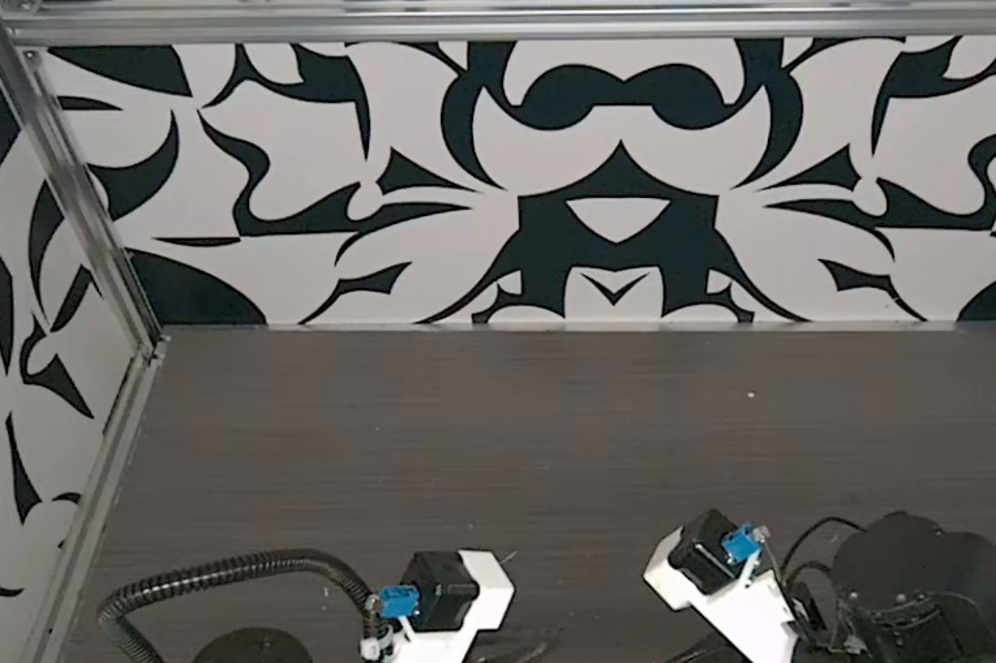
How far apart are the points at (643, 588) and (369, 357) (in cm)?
77.8
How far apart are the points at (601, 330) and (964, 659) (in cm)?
84.7
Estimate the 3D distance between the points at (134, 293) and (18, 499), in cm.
31.5
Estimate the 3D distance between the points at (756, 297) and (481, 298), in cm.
34.8
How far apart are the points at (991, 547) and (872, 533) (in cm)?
5.1
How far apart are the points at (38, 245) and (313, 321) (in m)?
0.325
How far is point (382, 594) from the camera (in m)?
0.470
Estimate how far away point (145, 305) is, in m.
1.243
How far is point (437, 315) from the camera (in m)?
1.257
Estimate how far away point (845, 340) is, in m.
1.235
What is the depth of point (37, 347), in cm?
103.9
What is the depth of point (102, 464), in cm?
116.7
